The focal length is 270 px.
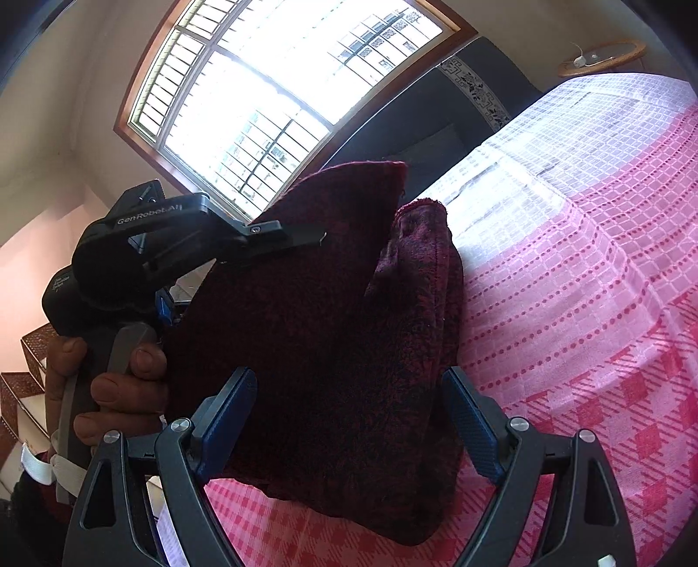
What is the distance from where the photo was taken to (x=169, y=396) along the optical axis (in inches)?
4.66

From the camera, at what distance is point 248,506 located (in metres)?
0.207

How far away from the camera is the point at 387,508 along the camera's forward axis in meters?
0.090

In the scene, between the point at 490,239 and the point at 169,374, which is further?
the point at 490,239

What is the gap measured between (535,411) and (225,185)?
2236mm

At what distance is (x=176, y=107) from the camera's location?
132.2cm

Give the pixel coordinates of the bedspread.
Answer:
(588,284)

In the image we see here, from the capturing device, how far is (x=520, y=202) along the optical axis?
212 mm

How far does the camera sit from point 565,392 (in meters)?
0.091

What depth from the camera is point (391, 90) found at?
107.9 centimetres

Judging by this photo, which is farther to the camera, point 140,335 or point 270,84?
point 270,84

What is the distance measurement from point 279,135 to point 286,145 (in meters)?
0.088

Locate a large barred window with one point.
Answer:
[271, 96]

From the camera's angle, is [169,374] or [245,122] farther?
[245,122]

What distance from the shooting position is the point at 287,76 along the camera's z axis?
122.2cm

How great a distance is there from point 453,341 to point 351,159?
1.251m

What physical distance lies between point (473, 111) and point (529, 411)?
1.268 meters

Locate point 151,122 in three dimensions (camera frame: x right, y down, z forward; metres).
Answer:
(-1.705, -1.515, 1.484)

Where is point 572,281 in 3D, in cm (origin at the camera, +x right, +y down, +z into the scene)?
(13.7, -1.0, 12.2)

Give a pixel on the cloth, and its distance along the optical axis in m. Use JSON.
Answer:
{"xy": [327, 327], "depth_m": 0.149}
